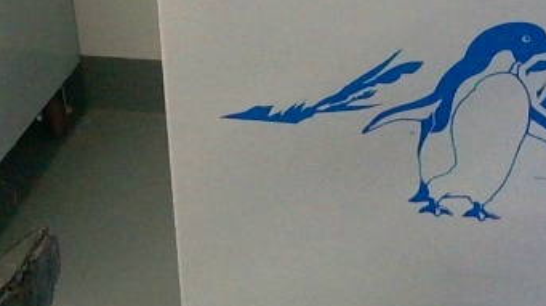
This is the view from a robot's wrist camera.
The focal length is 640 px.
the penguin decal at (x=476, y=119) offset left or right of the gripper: Right: 115 millimeters
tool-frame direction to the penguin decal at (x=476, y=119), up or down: Down
